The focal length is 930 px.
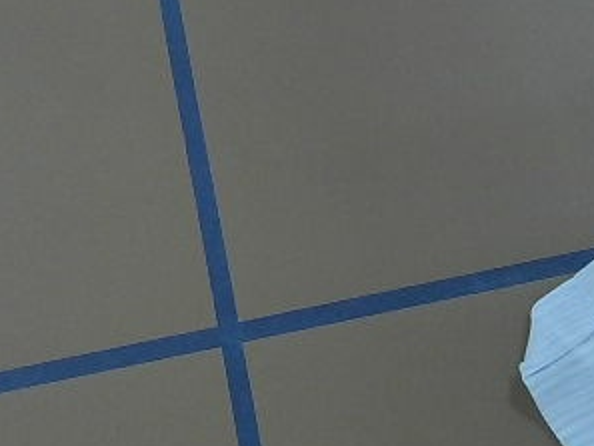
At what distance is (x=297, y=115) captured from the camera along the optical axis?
46.7 cm

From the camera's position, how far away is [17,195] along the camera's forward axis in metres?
0.461

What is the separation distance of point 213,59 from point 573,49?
0.601ft

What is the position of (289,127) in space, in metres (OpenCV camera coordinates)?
(-0.004, -0.048, 0.466)

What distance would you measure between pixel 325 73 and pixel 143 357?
0.550 feet

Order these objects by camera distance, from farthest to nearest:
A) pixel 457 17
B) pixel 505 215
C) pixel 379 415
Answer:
pixel 457 17
pixel 505 215
pixel 379 415

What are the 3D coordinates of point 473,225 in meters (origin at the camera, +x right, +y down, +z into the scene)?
(0.085, 0.001, 0.445)

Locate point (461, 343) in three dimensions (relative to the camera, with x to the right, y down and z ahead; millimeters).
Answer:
(76, 56, 427)

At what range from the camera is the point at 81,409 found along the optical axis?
426mm

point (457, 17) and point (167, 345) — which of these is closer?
point (167, 345)

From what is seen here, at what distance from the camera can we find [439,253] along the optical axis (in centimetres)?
44.1

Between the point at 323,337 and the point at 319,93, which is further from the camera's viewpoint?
the point at 319,93

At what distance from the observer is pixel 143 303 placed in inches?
17.34

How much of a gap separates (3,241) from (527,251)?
251 mm

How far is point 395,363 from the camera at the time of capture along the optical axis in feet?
1.397

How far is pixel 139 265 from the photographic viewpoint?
446mm

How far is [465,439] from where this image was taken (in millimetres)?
414

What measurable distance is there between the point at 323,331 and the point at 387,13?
0.558 feet

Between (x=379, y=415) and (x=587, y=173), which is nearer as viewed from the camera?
(x=379, y=415)

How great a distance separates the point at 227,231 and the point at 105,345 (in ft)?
0.256

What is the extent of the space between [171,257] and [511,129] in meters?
0.178

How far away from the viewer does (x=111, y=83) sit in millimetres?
478

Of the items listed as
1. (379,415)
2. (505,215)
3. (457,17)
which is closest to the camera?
(379,415)
